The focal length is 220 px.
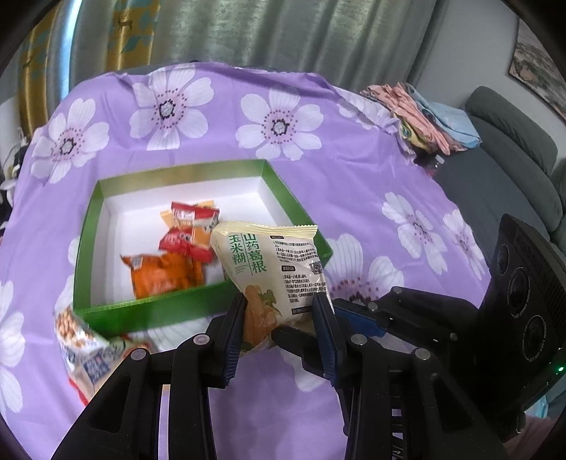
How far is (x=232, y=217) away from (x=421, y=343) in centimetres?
29.4

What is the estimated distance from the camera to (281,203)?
0.316 metres

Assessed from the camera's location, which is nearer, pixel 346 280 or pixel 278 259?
pixel 278 259

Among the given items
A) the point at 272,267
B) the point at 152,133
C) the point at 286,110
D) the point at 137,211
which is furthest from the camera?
the point at 286,110

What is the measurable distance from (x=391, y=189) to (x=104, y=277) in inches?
26.31

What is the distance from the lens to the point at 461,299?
0.118 meters

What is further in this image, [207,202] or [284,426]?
[207,202]

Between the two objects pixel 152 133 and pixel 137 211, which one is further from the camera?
pixel 152 133

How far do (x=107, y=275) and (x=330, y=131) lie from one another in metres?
0.606

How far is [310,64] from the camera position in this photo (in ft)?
2.611

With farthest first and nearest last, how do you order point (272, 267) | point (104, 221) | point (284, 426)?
1. point (104, 221)
2. point (284, 426)
3. point (272, 267)

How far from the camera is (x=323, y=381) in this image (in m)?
0.198

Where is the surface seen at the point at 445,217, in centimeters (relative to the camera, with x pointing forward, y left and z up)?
(58.7, -56.2, 8.5)

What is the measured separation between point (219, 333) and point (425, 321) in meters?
0.119

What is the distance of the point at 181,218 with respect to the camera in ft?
0.794

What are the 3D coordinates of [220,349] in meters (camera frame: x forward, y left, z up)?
(0.074, 0.023, -0.041)

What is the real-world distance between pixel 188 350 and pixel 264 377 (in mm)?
157

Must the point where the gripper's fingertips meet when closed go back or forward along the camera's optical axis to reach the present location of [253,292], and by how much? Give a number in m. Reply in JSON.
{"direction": "back", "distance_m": 0.023}

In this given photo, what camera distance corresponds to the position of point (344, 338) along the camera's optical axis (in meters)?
0.079

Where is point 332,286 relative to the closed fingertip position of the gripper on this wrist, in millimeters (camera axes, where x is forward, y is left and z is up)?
(156, -70, -26)

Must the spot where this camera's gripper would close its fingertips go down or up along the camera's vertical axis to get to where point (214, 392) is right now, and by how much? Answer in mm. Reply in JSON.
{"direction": "down", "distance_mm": 112}

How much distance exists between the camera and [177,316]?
190 millimetres

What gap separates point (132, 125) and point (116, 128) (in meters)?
0.047

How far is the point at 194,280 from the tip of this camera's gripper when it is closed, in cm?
12.0

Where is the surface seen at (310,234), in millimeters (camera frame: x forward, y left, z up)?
(149, -20, 5)

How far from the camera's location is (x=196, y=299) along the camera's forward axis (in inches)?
7.08

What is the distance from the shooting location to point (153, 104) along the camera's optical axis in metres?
0.365
